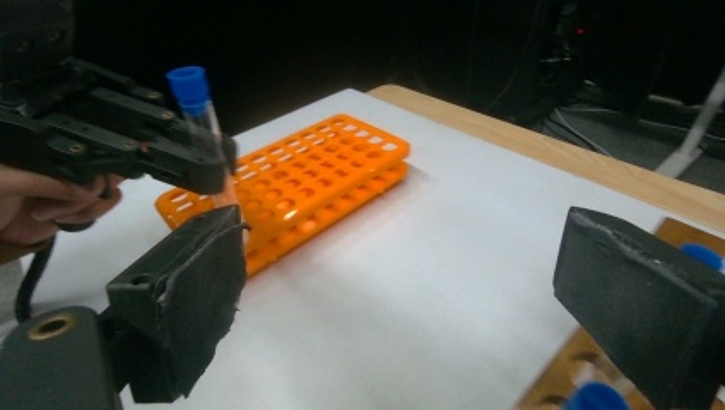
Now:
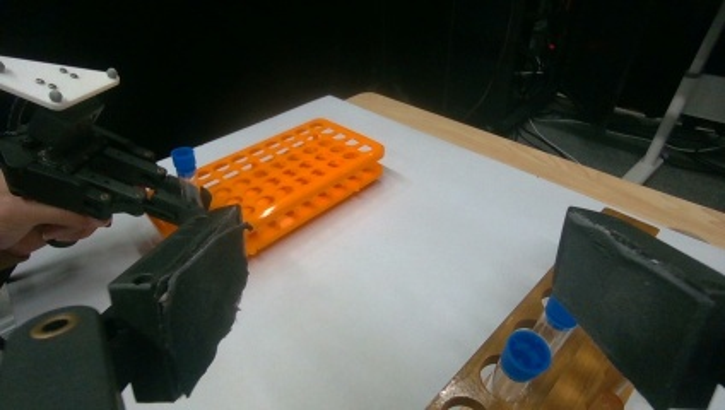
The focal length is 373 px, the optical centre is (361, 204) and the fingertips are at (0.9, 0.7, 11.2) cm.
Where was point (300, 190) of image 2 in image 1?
[322, 192]
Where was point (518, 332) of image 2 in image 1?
[588, 384]
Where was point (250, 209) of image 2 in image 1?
[270, 213]
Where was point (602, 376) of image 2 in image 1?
out of view
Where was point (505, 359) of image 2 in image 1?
[572, 408]
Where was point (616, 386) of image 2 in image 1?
out of view
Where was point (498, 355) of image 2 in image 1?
[558, 397]
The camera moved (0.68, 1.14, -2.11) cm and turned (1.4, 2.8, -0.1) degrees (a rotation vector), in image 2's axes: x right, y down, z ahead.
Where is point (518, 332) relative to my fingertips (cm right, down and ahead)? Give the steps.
Same point in image 1: (588, 384)
Lens distortion: small
With the camera's turn undone = (588, 384) rotated by (-1.4, -2.8, 0.1) degrees = (566, 391)
Disparity in y = 391 - 332 = 59 px
Pixels from centre = 391 - 204 = 187 px
Depth = (focal length * move down - pixels from centre * move ahead) / disparity = (373 * 1.14 - 187 * (-2.11)) / 59 = (425.22 - (-394.57)) / 59 = 819.79 / 59 = 13.9 cm
Right of the camera = (x - centre x) * depth / focal length = (518 - 361) * 13.9 / 373 = 5.9 cm
Down from the camera = (y - centre y) * depth / focal length = (332 - 204) * 13.9 / 373 = 4.8 cm
Offset = (right, down, depth) - fingertips = (5.9, 4.8, 13.9) - (0.9, 0.7, 11.2) = (5.0, 4.1, 2.7) cm
Is that point where the fingertips would close? no
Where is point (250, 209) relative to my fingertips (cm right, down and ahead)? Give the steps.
Same point in image 1: (270, 213)
Lens distortion: small
With the camera's turn undone = (270, 213) rotated by (-1.4, -2.8, 0.1) degrees = (250, 222)
Disparity in y = 222 - 209 = 13 px
Pixels from centre = 222 - 204 = 18 px
Depth = (focal length * move down - pixels from centre * move ahead) / disparity = (373 * 1.14 - 18 * (-2.11)) / 13 = (425.22 - (-37.98)) / 13 = 463.2 / 13 = 35.6 cm
Right of the camera = (x - centre x) * depth / focal length = (250 - 361) * 35.6 / 373 = -10.6 cm
Down from the camera = (y - centre y) * depth / focal length = (209 - 204) * 35.6 / 373 = 0.5 cm
Offset = (right, down, depth) - fingertips = (-10.6, 0.5, 35.6) - (0.9, 0.7, 11.2) = (-11.5, -0.2, 24.4) cm
Is that point where the fingertips would close? no
